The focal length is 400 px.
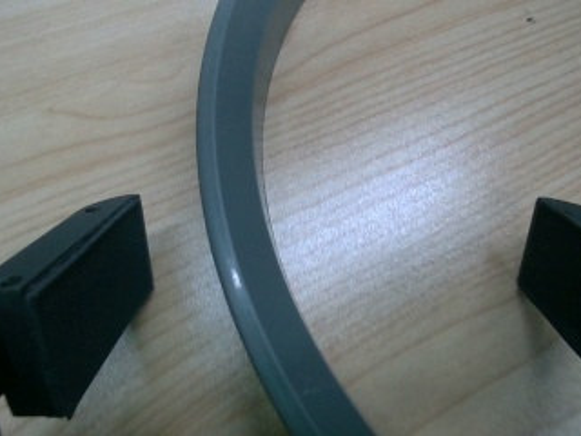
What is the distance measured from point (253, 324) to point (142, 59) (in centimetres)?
9.2

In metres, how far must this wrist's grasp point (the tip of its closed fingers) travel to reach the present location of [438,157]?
0.034

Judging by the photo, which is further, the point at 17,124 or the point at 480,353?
the point at 17,124

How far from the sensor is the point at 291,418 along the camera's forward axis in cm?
6.7

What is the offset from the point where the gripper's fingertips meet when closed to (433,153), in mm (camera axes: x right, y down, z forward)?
(30, -13, 1)

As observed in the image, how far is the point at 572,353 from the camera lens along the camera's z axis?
0.297ft

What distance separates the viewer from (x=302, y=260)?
0.326 feet

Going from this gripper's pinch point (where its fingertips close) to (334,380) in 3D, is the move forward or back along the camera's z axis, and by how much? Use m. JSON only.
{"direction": "back", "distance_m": 0.035}

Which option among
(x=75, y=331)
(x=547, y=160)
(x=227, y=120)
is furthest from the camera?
(x=547, y=160)

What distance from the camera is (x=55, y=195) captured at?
107 millimetres

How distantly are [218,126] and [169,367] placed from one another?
0.056 meters

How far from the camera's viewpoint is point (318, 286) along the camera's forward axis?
97mm

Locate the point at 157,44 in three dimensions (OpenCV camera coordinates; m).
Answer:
(-0.041, -0.054, 0.124)

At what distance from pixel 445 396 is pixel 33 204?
114mm

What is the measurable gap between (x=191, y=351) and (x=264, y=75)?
6.9 cm

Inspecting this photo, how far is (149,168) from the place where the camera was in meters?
0.109

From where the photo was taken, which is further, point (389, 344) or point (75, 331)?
point (389, 344)

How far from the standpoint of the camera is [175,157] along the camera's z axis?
0.362ft

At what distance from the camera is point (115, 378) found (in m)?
0.091

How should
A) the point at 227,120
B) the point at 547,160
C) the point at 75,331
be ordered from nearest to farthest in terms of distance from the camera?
1. the point at 75,331
2. the point at 227,120
3. the point at 547,160

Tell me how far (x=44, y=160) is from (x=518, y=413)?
136 millimetres

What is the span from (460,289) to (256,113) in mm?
65

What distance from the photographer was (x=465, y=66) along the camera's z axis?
118mm

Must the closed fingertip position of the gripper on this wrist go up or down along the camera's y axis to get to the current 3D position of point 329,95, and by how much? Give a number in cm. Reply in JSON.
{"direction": "up", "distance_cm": 3.1}

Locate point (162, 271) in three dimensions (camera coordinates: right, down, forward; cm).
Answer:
(-3.2, 1.3, 10.0)

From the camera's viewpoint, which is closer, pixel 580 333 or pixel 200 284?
pixel 580 333

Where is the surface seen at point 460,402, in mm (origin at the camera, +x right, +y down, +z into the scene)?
(39, 42, 88)
